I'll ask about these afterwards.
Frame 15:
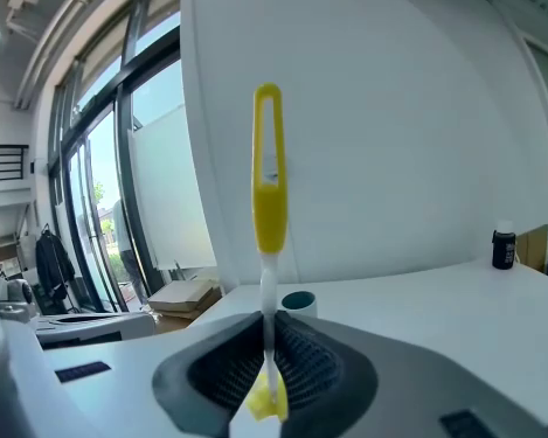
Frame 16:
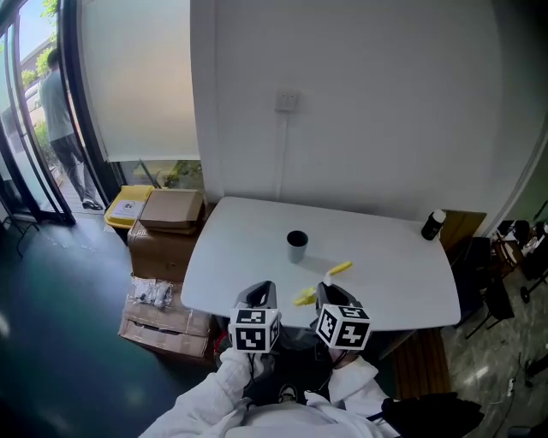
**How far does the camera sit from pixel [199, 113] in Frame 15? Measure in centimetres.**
71.4 cm.

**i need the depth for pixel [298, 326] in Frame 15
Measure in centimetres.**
8.5 cm.

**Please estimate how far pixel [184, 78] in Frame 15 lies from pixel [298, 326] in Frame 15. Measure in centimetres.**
109.6 cm.

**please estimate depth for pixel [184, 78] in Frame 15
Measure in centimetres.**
70.4 cm.

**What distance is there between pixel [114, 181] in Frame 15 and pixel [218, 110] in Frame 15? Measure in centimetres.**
135.4 cm.

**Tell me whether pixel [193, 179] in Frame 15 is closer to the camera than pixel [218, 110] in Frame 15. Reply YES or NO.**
NO.

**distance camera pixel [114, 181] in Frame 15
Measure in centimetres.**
129.0 cm.

